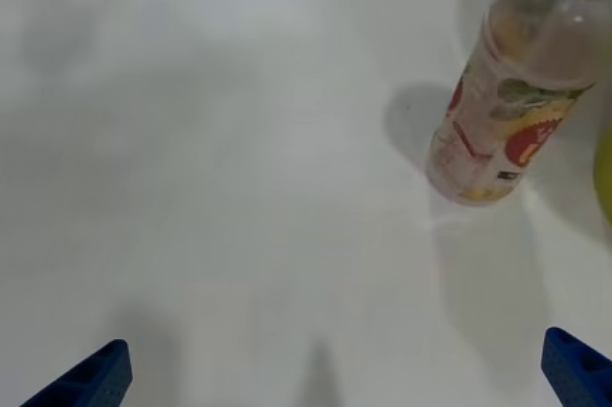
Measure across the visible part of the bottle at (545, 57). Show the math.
True span ≈ 6.2 cm
Endpoints: (487, 11), (586, 89)
Span in pixels = √((586 - 487)² + (89 - 11)²) = 126 px
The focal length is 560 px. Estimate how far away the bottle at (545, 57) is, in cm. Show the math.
Depth = focal length · true span / span in pixels = 560 · 6.2 / 126 = 27.6 cm
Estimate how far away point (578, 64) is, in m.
0.26
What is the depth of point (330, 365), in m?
0.34
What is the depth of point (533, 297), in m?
0.37
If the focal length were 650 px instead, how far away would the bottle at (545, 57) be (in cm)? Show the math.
Depth = focal length · true span / span in pixels = 650 · 6.2 / 126 = 32.0 cm
